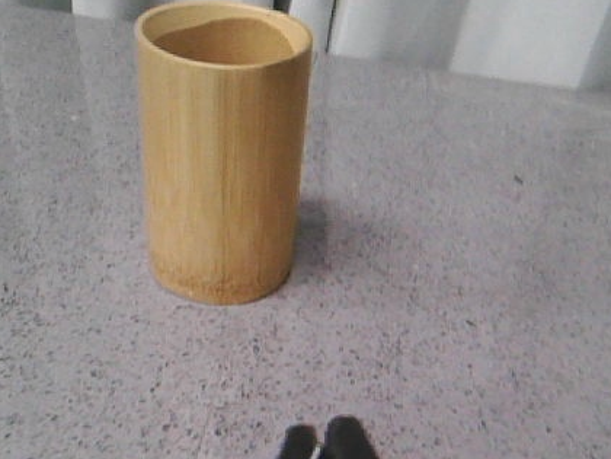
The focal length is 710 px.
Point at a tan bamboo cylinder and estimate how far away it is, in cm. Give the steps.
Pixel: (210, 242)
Edge pixels: (223, 2), (223, 303)
Size in the image = 303 - 2 = 301 px
Real size: about 15.2 cm
Depth = focal length * real size / size in the image = 710 * 15.2 / 301 = 35.9 cm
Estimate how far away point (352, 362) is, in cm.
35.1
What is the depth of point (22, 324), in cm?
34.6
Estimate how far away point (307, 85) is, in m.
0.33
